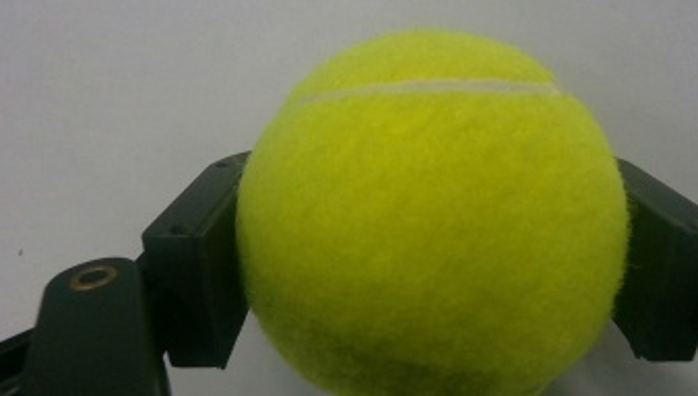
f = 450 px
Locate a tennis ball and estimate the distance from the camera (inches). <432, 232>, 2 in
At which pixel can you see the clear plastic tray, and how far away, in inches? No clear plastic tray in view, so I can't say.
